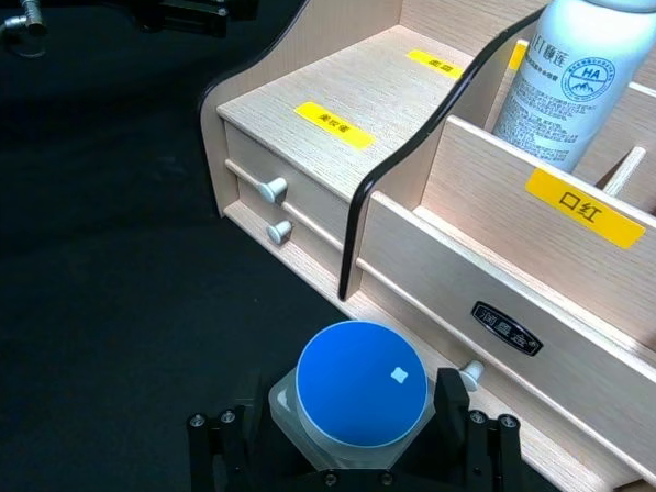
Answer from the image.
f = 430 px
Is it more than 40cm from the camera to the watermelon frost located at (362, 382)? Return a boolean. false
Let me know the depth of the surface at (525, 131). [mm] 195mm
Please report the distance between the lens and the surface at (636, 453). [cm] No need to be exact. 17cm
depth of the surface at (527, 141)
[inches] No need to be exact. 8in
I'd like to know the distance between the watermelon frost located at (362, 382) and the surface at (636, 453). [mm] 109mm
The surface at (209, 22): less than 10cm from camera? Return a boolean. false
